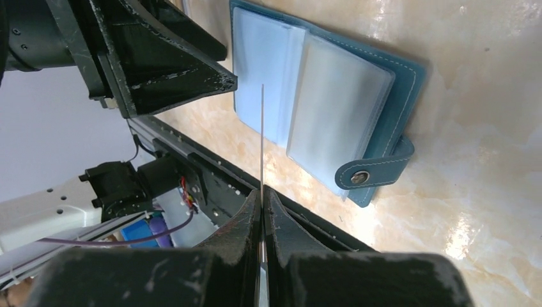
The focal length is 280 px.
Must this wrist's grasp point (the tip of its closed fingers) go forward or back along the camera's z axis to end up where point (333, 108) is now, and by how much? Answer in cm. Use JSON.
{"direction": "forward", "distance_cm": 2.3}

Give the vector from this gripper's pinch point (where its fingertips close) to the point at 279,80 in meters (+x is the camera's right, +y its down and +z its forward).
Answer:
(0.010, -0.074, 0.050)

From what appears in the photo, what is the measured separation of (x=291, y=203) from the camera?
0.926 feet

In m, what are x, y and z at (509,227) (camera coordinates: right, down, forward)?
(0.117, 0.035, 0.133)

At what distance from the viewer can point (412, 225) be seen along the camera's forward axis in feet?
0.58

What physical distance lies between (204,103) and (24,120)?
0.51 m

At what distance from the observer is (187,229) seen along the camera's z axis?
67.8 cm

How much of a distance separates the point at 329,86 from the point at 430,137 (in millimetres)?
63

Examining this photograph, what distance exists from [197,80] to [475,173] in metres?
0.18

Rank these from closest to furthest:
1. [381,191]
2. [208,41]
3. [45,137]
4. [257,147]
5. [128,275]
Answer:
[128,275] < [381,191] < [208,41] < [257,147] < [45,137]

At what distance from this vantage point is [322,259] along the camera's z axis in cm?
3.2

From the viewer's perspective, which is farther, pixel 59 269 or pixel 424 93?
pixel 424 93

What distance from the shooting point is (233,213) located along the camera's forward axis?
15.67 inches

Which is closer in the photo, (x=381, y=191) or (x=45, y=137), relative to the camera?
(x=381, y=191)

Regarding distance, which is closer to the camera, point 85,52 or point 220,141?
point 85,52

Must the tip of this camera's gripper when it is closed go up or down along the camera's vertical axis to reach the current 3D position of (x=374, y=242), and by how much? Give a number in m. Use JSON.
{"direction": "down", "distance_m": 0.045}

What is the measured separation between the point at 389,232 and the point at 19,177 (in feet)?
2.52

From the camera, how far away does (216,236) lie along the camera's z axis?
0.276 ft

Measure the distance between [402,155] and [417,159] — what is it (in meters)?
0.02

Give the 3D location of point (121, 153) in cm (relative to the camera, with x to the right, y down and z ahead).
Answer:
(-40.2, -0.6, 73.9)

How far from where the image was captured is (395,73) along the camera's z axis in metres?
0.14

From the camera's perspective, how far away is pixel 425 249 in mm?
176

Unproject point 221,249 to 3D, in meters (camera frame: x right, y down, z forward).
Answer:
(-0.013, 0.024, 0.072)

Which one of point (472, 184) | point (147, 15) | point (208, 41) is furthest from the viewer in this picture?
point (208, 41)

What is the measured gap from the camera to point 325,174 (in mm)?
201

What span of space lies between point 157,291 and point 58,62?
210 mm

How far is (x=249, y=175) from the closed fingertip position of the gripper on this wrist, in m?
0.18
